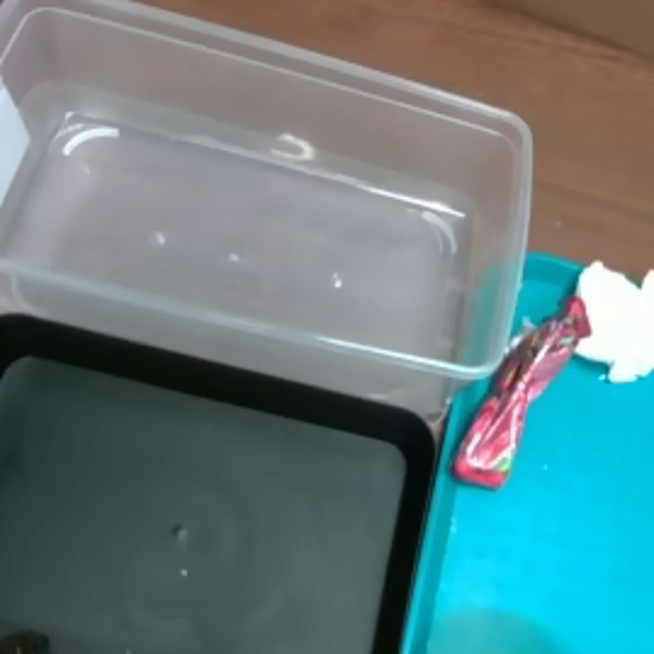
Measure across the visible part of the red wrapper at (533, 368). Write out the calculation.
Physical size ≈ 14.0 cm
Opposite edges: (469, 482), (573, 298)
Size in the image = √((573 - 469)² + (482 - 298)²) = 211 px
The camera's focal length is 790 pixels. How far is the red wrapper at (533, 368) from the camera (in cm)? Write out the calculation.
Depth = focal length × physical size / size in the image = 790 × 14.0 / 211 = 52.4 cm
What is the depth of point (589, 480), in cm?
52.9
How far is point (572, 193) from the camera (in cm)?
61.4
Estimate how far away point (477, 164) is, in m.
0.527
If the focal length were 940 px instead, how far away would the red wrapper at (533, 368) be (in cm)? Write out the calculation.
Depth = focal length × physical size / size in the image = 940 × 14.0 / 211 = 62.4 cm
